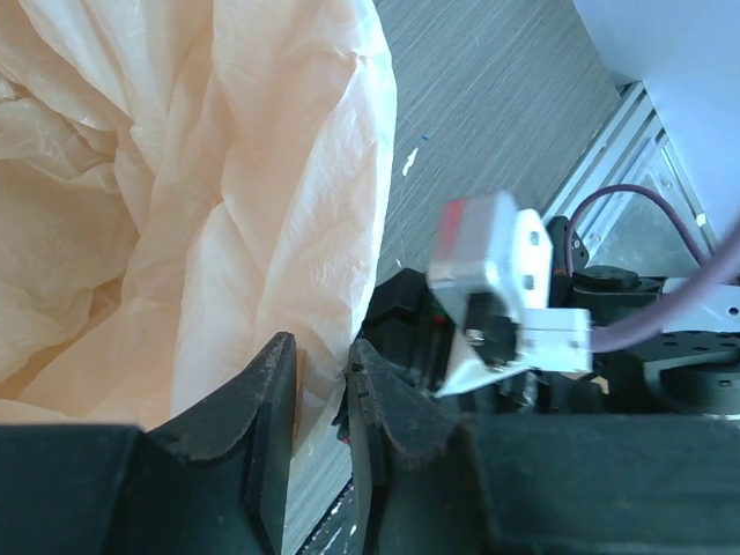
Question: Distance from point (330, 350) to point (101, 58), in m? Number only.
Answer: 0.181

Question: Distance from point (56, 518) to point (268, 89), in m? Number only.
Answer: 0.148

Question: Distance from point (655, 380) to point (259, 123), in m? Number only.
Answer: 0.218

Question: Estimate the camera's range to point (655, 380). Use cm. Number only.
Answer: 25.0

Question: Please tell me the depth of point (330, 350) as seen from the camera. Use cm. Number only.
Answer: 13.9

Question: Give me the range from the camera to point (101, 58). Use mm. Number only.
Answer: 216

